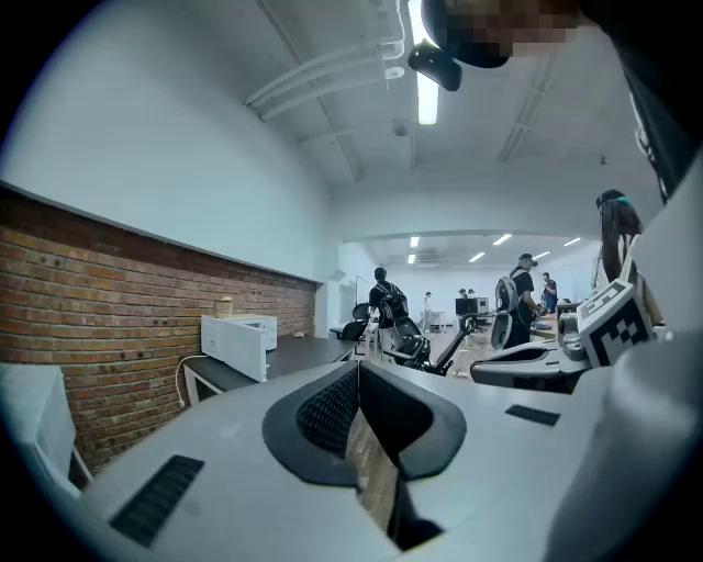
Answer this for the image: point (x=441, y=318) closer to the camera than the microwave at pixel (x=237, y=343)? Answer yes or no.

no

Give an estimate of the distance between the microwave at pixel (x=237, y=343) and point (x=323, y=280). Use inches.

about 67.3 in

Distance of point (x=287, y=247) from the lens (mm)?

about 1591 mm

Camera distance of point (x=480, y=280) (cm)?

about 414.2 cm

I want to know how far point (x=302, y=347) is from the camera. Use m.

about 1.264 m

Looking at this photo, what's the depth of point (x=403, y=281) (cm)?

about 471.7 cm

